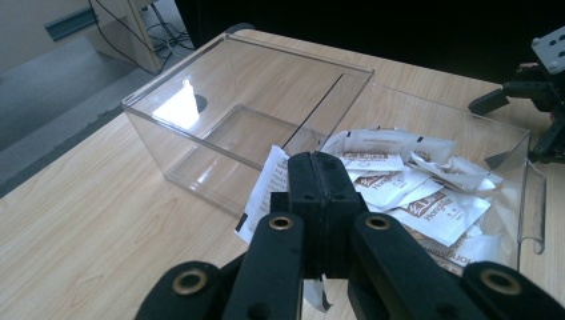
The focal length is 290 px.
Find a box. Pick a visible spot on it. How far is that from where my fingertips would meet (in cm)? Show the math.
Where the fingertips would meet: at (308, 176), depth ≈ 11.2 cm
Box: at (252, 96), depth ≈ 39.6 cm
Forward = object depth - fingertip depth = 39.6 - 11.2 = 28.4 cm
Right of the fingertips ≈ -5.0 cm
Down from the fingertips ≈ -9.3 cm
Straight-line distance = √(forward² + right² + down²) = √(28.4² + (-5.0)² + (-9.3)²) = 30.3 cm
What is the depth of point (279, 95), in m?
0.366
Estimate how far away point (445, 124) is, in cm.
26.1
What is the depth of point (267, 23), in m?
1.211
